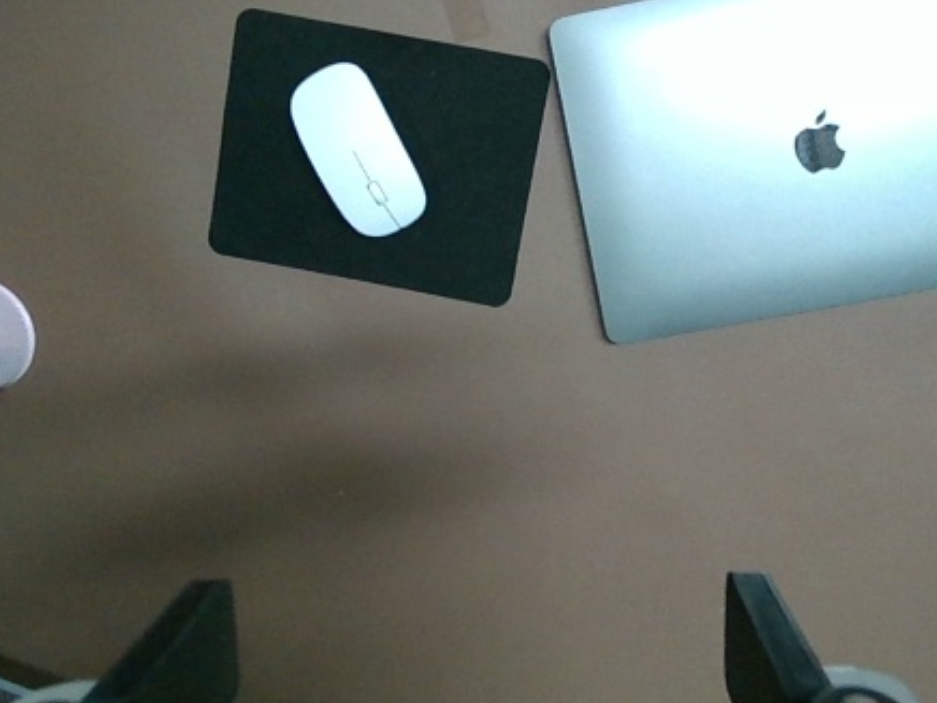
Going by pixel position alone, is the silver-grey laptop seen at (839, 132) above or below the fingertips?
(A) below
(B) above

(B) above

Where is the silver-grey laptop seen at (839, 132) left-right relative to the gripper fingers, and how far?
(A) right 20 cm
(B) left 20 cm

(A) right 20 cm

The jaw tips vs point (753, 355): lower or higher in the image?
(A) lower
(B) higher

(A) lower

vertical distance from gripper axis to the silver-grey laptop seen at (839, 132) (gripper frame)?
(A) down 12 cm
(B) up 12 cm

(B) up 12 cm

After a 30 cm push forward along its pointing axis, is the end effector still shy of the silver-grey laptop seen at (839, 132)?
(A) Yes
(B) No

(A) Yes

